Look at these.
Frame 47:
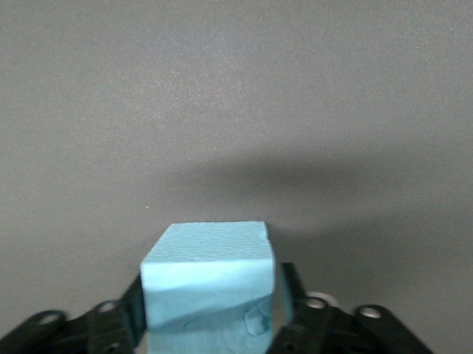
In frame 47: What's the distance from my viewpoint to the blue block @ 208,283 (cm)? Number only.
11.7
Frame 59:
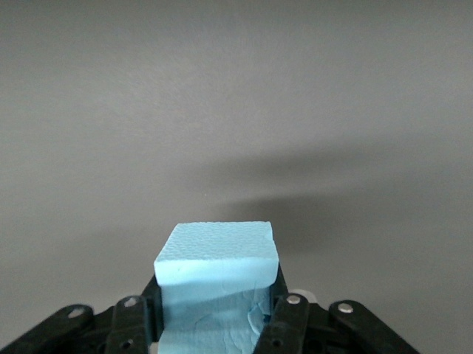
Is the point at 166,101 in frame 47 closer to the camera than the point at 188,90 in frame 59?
yes
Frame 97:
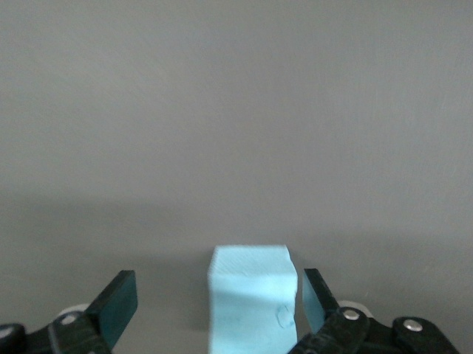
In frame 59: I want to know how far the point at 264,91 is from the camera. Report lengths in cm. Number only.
28.9
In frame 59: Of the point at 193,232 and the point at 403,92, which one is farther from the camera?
point at 403,92
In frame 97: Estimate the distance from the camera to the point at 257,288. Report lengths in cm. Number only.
19.4
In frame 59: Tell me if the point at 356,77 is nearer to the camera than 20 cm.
no
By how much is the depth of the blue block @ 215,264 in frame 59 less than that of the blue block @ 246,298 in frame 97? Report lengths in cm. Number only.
6.3
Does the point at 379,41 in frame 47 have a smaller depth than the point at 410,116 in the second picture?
yes
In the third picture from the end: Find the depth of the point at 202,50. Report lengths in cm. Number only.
15.8
